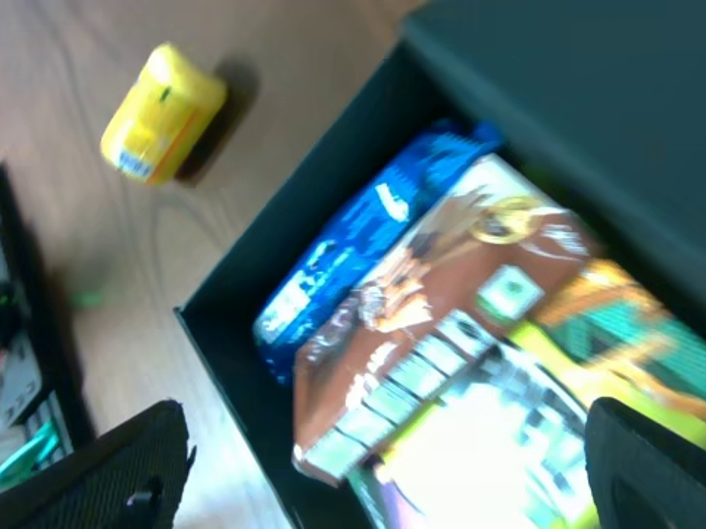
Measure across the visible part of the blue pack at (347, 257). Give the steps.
Real span ≈ 16.0 cm
Endpoints: (261, 355), (458, 133)
Span in the image = √((458 − 261)² + (355 − 133)²) = 297 px
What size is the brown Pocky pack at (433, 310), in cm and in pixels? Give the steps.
Real span ≈ 15.3 cm
Endpoints: (294, 450), (546, 199)
Span in the image = √((546 − 294)² + (450 − 199)²) = 356 px
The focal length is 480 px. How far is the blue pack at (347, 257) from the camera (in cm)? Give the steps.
Depth = focal length × real span / span in the image = 480 × 16.0 / 297 = 25.9 cm
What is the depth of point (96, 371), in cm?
40.8
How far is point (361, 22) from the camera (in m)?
0.316
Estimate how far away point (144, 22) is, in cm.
43.8
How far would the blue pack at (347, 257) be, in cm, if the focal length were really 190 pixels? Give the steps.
Depth = focal length × real span / span in the image = 190 × 16.0 / 297 = 10.2 cm
